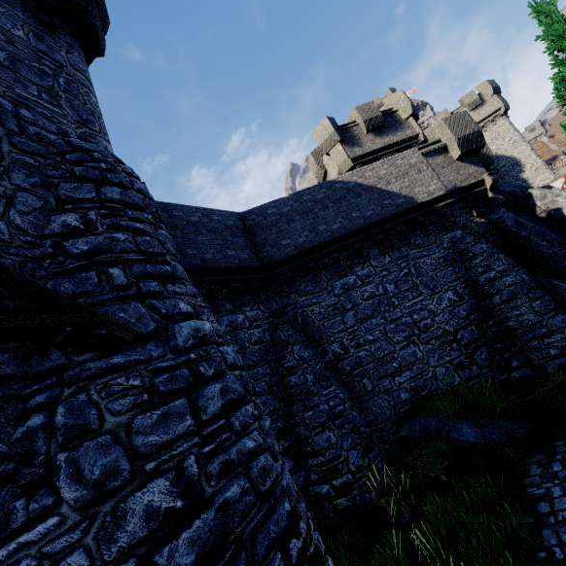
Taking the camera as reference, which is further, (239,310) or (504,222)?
(504,222)

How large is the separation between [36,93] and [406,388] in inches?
497

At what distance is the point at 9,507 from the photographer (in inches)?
125

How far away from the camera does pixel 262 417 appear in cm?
563

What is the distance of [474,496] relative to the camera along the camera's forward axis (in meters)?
6.37

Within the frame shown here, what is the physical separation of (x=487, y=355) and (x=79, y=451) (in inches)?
486

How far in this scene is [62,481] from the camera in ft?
10.7

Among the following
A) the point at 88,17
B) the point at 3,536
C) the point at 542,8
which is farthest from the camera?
the point at 542,8

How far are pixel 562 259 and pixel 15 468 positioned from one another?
15.2 metres

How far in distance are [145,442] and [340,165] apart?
18106mm

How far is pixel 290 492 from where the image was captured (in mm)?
4799

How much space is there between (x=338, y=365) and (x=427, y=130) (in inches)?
451

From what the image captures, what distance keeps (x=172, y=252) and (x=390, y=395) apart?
8750 mm

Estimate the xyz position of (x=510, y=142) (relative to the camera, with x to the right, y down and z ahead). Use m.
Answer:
(23.69, -14.67, 31.05)

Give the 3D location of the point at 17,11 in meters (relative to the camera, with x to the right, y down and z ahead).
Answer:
(-5.73, -5.90, 6.75)

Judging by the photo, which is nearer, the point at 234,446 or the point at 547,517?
the point at 234,446

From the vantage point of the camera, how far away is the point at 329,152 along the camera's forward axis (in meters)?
18.9

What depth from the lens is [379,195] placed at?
41.5ft

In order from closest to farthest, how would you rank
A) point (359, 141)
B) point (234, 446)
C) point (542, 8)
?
point (234, 446) < point (542, 8) < point (359, 141)

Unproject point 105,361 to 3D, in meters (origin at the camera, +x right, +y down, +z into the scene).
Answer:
(-2.20, 0.97, 4.00)

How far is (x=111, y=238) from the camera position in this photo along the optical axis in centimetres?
513

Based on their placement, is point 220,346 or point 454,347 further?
point 454,347

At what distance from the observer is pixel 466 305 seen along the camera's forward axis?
11704 millimetres
